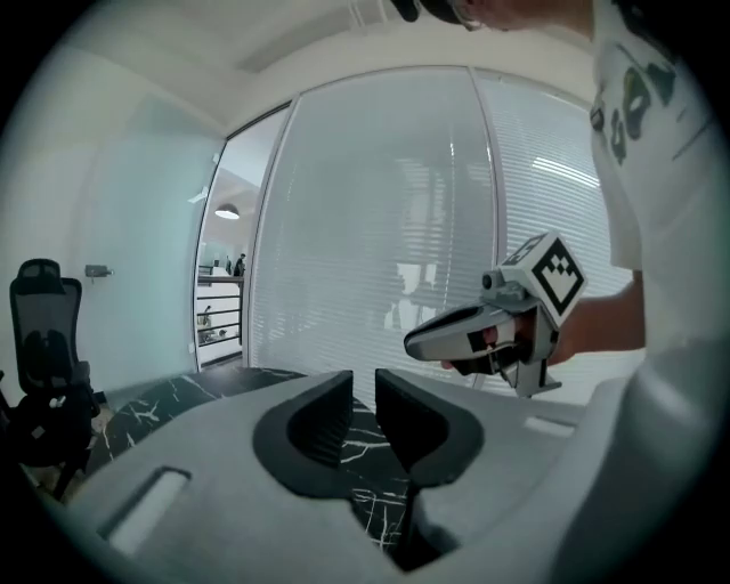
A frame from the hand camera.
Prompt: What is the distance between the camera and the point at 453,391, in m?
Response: ~0.070 metres

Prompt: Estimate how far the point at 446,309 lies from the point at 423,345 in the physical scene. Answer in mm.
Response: ~462 millimetres

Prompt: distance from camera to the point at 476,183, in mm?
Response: ~520 millimetres

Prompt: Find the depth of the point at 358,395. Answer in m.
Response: ~0.655 metres

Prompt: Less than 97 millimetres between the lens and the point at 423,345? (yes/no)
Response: No

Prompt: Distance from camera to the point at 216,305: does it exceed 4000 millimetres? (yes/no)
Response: No

